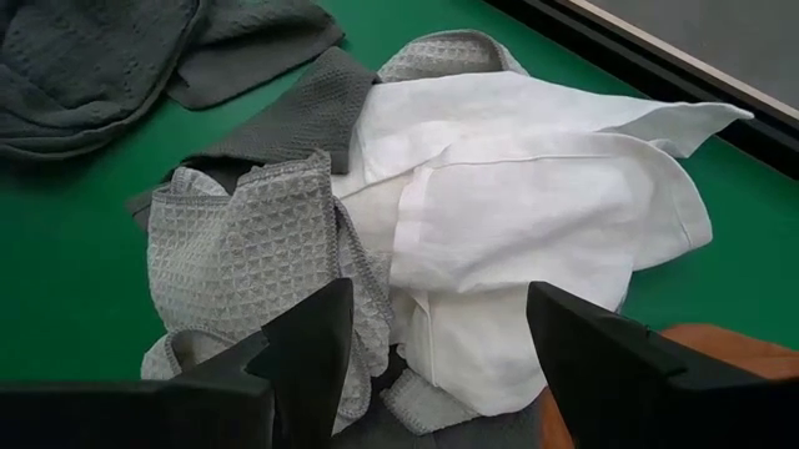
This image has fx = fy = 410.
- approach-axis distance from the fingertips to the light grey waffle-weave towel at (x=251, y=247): 3 inches
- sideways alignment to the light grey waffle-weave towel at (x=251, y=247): 3 inches left
